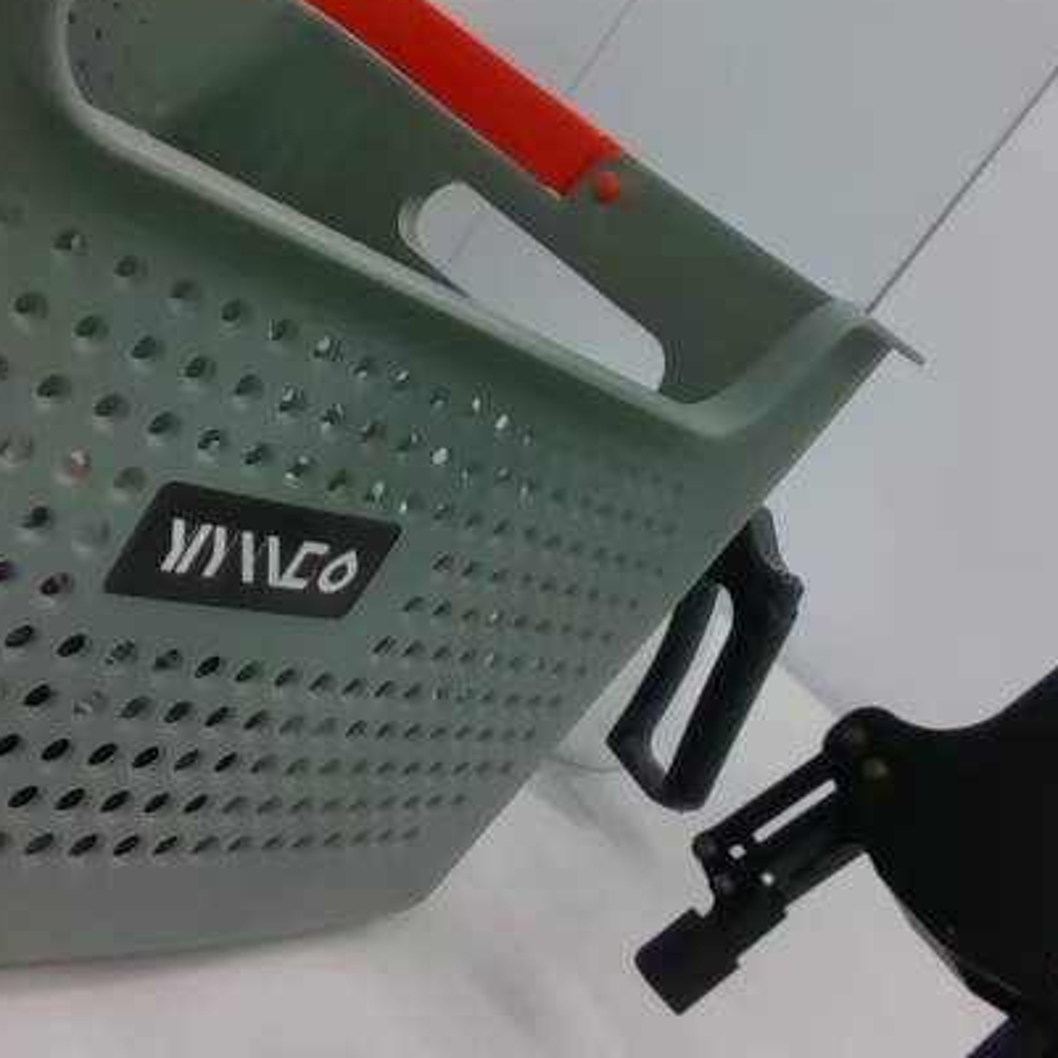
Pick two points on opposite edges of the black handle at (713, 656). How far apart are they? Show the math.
Real span ~ 9.9 cm
Opposite edges: (647, 789), (775, 534)
Span in the image = sqrt((775 - 647)**2 + (789 - 534)**2) = 285 px
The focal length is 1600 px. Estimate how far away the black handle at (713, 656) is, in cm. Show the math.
Distance = focal length * real span / span in the image = 1600 * 9.9 / 285 = 55.6 cm
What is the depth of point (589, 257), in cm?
46.4
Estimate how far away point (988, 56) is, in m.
0.856
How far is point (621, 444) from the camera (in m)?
0.316
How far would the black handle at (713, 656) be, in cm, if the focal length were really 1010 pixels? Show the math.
Distance = focal length * real span / span in the image = 1010 * 9.9 / 285 = 35.1 cm
